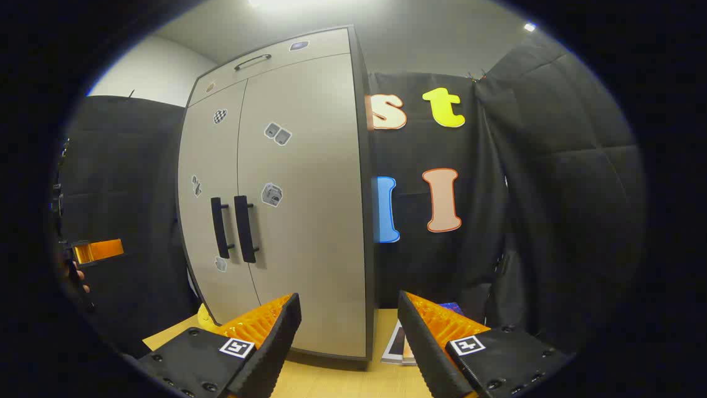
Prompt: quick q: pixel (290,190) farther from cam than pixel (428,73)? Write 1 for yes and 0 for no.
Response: 0

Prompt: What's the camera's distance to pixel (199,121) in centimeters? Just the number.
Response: 38.6

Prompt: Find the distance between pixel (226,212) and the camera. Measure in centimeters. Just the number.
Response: 36.8

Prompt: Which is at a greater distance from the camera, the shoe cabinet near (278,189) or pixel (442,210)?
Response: pixel (442,210)

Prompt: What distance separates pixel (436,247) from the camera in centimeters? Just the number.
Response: 83.6

